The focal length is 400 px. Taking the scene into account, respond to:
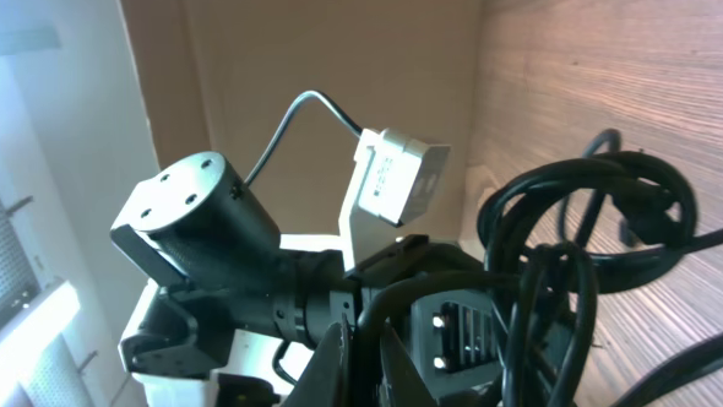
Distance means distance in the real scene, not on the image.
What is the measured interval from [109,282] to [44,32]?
141.5cm

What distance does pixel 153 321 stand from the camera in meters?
0.241

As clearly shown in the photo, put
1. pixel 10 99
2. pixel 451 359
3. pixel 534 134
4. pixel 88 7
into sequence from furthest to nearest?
pixel 10 99, pixel 88 7, pixel 534 134, pixel 451 359

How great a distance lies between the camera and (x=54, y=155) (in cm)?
211.8

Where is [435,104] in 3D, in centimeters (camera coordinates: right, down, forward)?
(15.9, -21.1, 84.7)

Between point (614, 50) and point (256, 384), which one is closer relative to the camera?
point (614, 50)

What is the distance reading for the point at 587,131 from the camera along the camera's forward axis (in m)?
0.433

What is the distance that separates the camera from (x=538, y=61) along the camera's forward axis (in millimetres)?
547

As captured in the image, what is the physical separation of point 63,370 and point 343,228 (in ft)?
10.041

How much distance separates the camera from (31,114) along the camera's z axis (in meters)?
2.033

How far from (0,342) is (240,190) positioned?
7.838 ft

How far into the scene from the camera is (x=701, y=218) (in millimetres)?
291

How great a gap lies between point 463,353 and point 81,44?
2397 mm

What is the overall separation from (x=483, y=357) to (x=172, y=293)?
176mm

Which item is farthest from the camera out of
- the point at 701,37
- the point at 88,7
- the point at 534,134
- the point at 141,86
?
the point at 88,7

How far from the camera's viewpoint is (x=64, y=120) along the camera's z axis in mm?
2056

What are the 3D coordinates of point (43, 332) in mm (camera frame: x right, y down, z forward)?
(-1652, 673, 2061)

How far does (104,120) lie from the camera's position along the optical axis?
6.766 ft

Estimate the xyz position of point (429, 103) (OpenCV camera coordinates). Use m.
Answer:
(0.146, -0.214, 0.846)

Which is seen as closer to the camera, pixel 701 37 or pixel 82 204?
pixel 701 37

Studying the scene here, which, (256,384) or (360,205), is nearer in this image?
(360,205)

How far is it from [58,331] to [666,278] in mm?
2757

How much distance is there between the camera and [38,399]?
2.325m
